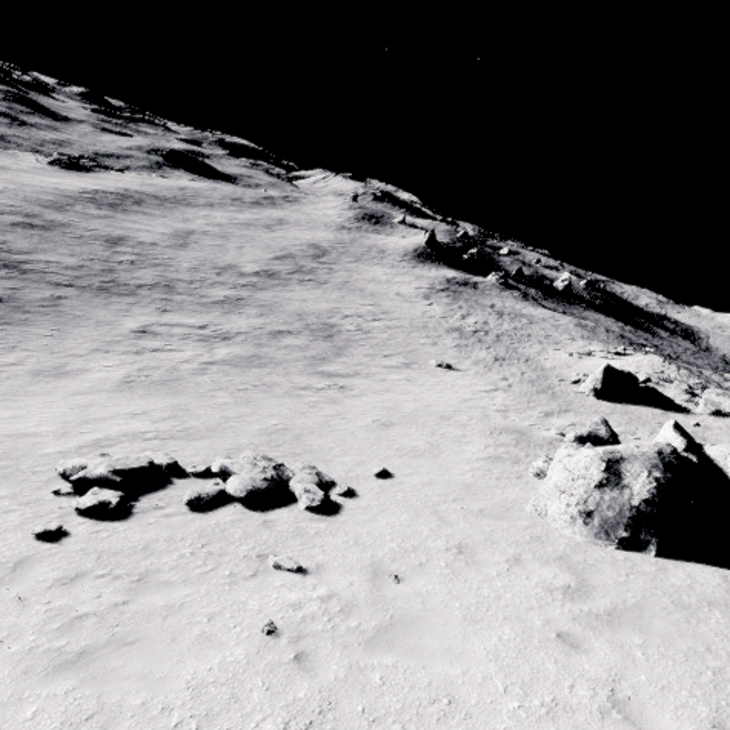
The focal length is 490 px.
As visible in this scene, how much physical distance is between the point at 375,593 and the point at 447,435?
1161 centimetres

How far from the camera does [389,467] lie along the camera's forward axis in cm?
1534

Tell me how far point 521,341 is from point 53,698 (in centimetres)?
4526

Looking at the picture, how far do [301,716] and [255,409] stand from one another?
14.7 m

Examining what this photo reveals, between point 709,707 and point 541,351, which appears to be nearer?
point 709,707

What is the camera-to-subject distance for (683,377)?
3746 centimetres

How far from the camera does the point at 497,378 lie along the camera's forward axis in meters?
34.7

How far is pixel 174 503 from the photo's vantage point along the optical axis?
11.2 metres

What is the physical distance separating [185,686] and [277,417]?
13.3 metres

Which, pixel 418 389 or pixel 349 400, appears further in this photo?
pixel 418 389

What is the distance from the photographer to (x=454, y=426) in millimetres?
21446

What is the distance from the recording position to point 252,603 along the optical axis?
26.0 ft

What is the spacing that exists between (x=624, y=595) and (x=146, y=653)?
8.34 metres

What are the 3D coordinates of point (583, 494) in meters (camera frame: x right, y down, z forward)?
(5.23, 3.12, 12.10)

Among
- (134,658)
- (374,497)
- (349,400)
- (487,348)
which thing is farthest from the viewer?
(487,348)

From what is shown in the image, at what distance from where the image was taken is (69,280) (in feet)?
112

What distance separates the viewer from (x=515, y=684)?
22.2ft

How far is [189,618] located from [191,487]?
5.05 m

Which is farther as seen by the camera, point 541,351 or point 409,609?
point 541,351

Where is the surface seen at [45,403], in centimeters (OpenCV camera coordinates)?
(-1156, 140, 1720)

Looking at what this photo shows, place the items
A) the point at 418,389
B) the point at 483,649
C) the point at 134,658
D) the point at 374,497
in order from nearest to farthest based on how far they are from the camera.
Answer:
the point at 134,658
the point at 483,649
the point at 374,497
the point at 418,389

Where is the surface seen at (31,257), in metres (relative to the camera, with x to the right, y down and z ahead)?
(-25.27, -8.12, 36.07)

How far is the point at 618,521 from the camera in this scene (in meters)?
11.6
